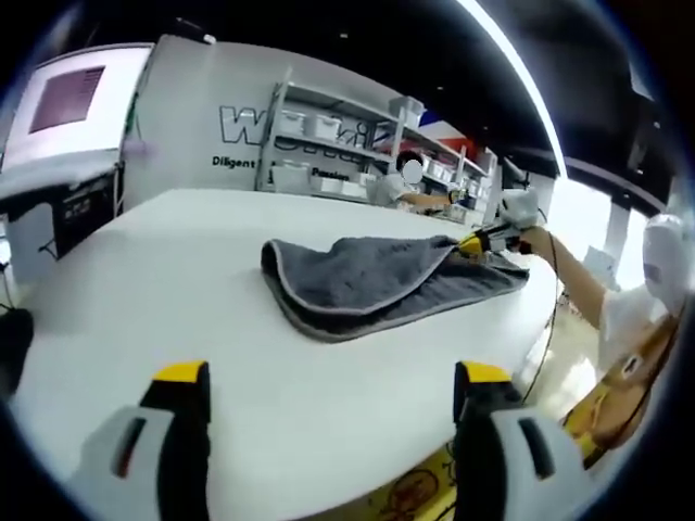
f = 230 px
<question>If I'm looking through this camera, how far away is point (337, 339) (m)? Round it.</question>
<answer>about 0.19 m</answer>
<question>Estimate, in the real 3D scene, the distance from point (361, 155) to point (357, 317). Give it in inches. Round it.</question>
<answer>about 125 in</answer>
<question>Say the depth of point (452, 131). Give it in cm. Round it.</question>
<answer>about 380 cm</answer>
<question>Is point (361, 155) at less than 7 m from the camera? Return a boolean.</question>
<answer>true</answer>
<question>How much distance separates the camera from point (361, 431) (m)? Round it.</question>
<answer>about 0.11 m</answer>
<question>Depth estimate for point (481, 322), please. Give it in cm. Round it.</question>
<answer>about 25 cm</answer>
